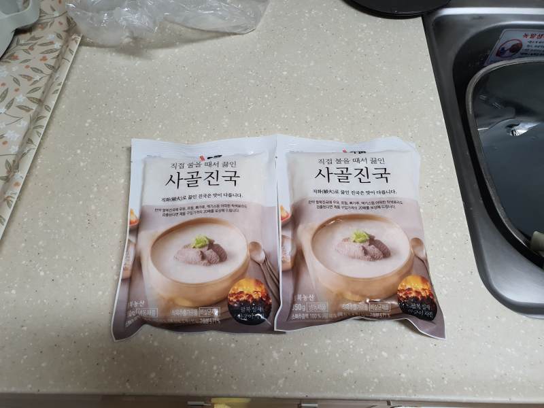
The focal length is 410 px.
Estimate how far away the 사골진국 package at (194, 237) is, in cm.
43.0
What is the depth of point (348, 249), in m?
0.416
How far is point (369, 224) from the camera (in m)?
0.416
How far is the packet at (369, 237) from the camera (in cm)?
43.0
